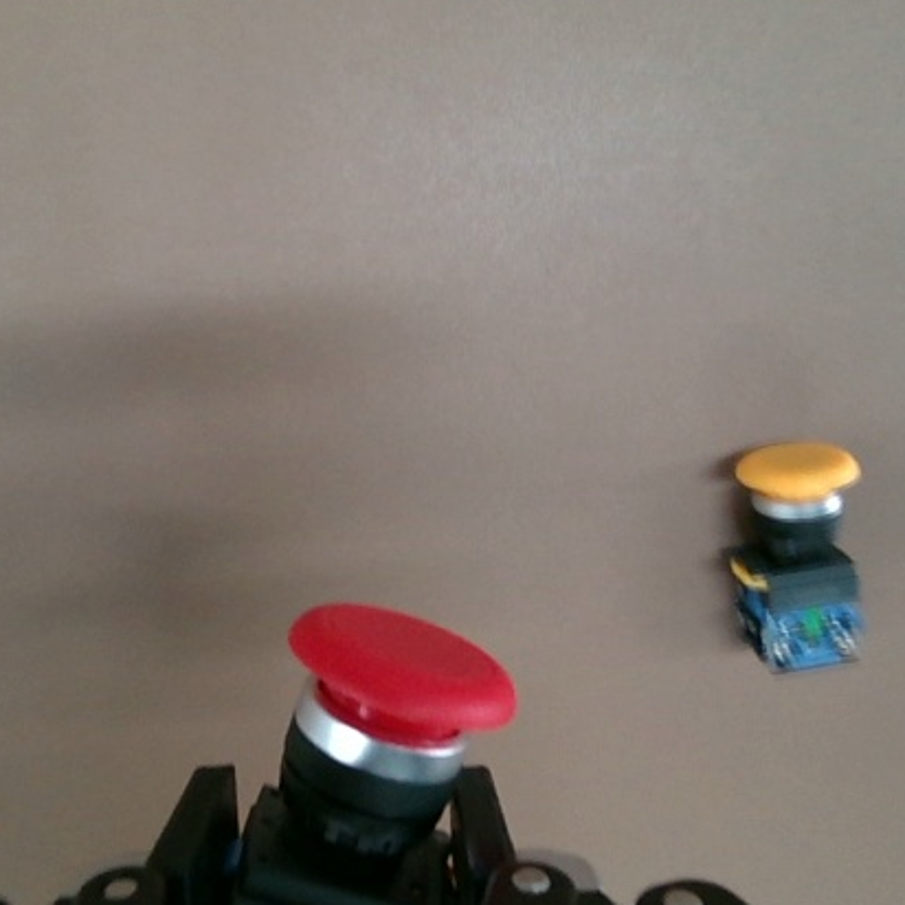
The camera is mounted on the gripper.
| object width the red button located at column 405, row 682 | 4 centimetres |
